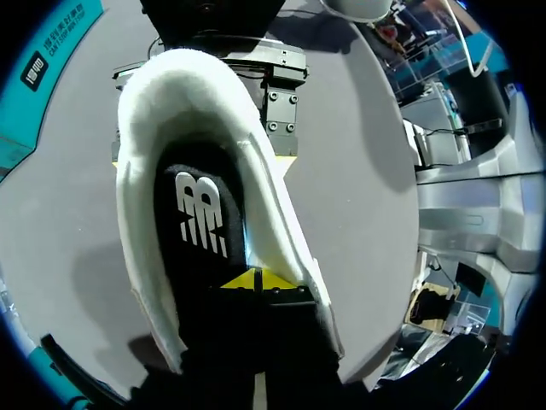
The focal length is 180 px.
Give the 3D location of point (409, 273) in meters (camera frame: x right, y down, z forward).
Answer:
(0.266, 0.130, 0.242)

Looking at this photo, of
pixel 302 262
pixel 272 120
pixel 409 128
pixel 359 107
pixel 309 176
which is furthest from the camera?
pixel 409 128

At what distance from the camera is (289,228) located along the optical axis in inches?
3.10

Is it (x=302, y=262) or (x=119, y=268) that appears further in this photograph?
(x=119, y=268)

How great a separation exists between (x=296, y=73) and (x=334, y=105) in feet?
0.42

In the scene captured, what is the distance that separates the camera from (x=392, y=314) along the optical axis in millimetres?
233

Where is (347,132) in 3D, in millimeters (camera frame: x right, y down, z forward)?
(100, -89, 197)

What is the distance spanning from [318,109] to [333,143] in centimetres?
4.4

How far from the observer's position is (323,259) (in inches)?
7.23

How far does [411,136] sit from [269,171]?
891 millimetres

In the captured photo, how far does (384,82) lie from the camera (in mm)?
233

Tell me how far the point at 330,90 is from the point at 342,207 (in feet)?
0.50

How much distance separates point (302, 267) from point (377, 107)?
0.28m

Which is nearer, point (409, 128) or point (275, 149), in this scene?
point (275, 149)

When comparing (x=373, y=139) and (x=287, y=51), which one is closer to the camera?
(x=287, y=51)

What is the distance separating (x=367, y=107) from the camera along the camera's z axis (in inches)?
8.32

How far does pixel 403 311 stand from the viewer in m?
0.25

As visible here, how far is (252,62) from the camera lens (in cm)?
8.4

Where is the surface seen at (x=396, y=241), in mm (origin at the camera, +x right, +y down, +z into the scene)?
(201, 57, 224)

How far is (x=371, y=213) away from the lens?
20.6 centimetres

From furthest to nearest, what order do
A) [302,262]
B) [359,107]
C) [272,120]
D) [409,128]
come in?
[409,128]
[359,107]
[272,120]
[302,262]

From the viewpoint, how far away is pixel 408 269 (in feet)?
0.79

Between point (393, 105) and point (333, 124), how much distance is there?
0.18 m
